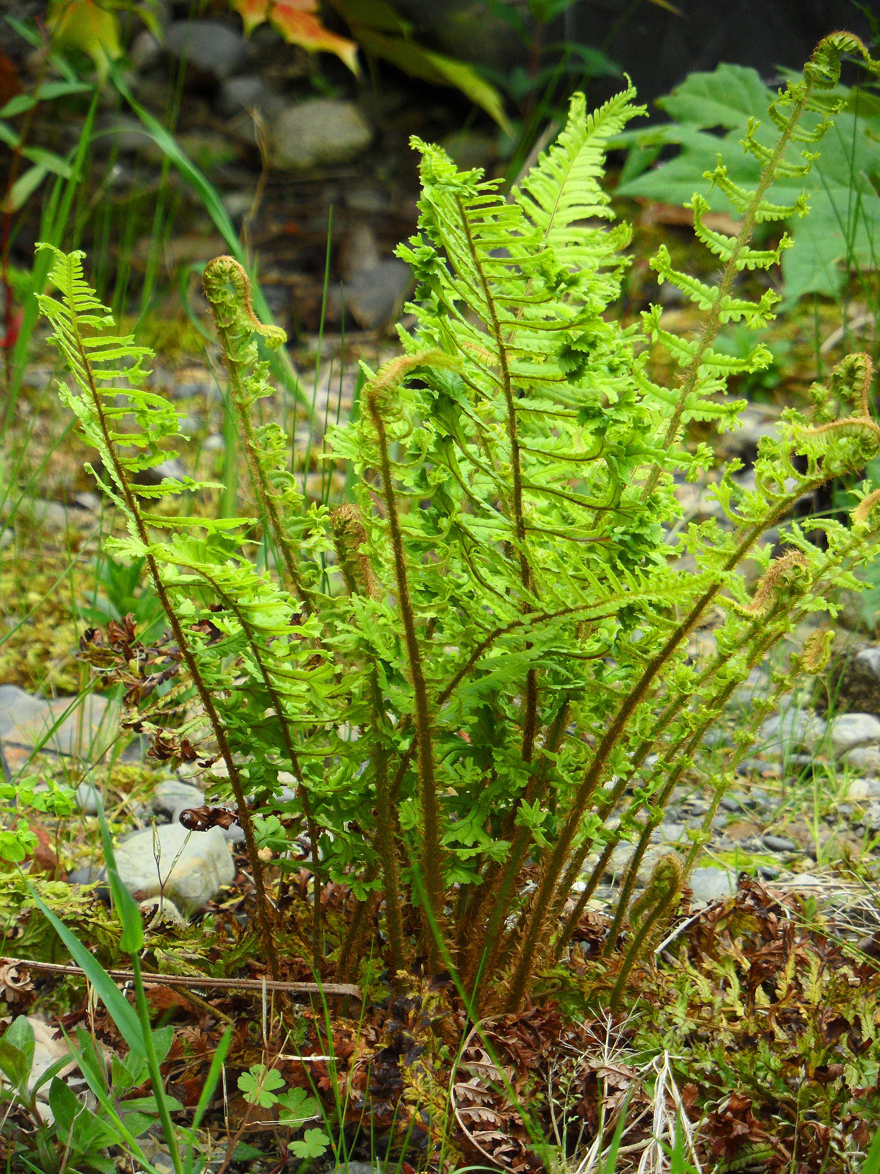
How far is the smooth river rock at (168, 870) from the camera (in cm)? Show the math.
Endpoints: (116, 867), (235, 867)
True size ≈ 5.9 cm
Size in the image = 235 - 116 = 119 px
Focal length ≈ 7090 px
Distance from the camera = focal length * true size / size in the image = 7090 * 5.9 / 119 = 351.5 cm
